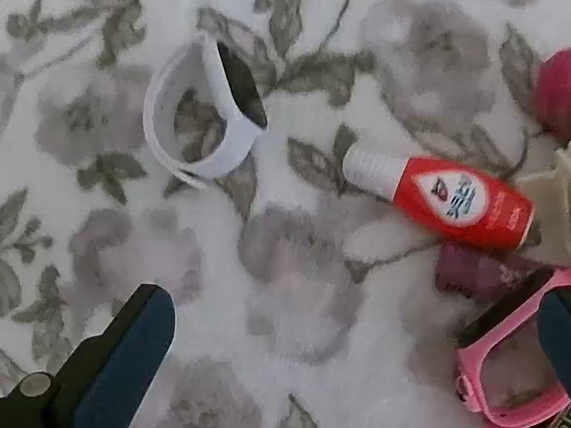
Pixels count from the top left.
### The red bottle located at (467, 206) needs to end up where the pink watch located at (512, 309) is; how far left/right, up/down and forward/back should it go by the camera's axes?
A: 0.014 meters right, then 0.036 meters up, then 0.015 meters back
B: 0.014 meters right, then 0.036 meters down, then 0.015 meters back
B

### In terms of width, is the red bottle larger than 0.01 meters?
A: No
B: Yes
B

